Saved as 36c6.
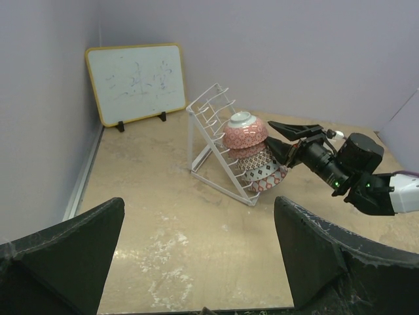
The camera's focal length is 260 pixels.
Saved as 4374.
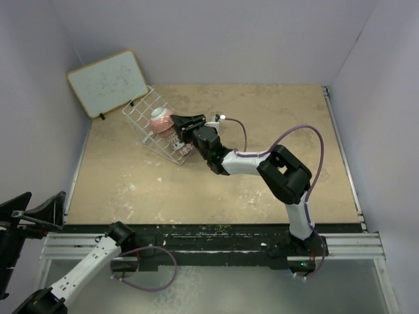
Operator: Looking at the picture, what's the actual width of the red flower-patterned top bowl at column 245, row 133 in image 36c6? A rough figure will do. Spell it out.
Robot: ten centimetres
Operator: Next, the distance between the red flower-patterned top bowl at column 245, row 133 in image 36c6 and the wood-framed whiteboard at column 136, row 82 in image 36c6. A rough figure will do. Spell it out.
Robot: thirty-nine centimetres
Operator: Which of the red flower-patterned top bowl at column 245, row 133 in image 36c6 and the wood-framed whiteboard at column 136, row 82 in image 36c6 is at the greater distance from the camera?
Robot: the wood-framed whiteboard
